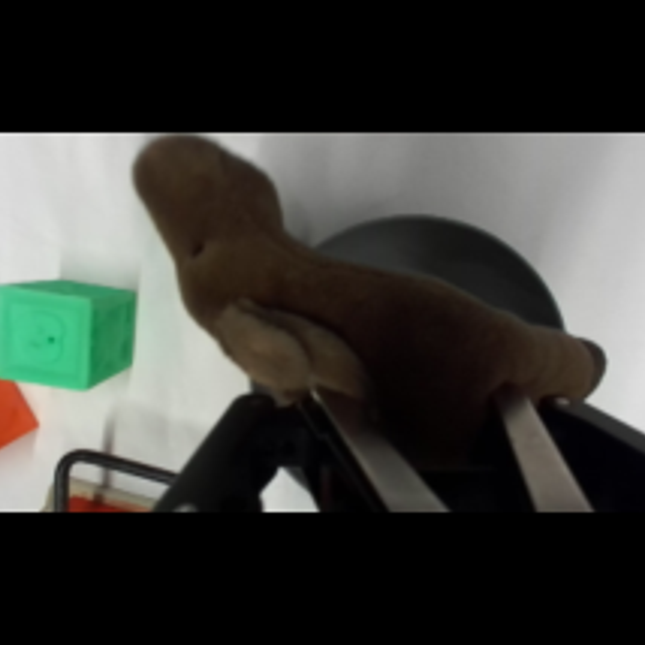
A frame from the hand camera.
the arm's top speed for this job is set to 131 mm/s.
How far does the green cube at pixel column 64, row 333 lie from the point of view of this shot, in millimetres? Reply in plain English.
I'd say 211 millimeters.

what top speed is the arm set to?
the arm's top speed is set to 131 mm/s.

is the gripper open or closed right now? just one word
open

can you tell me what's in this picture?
a brown plush toy is at the gripper's fingers above a dark round dish, with a green block and something orange off to the left on a white surface.

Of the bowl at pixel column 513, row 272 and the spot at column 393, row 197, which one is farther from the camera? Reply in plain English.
I think the spot at column 393, row 197.

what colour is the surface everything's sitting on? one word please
white

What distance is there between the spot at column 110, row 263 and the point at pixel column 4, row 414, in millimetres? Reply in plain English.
roughly 130 millimeters

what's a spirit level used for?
checking if a surface is level

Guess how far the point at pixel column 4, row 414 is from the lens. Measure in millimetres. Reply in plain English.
254 millimeters.

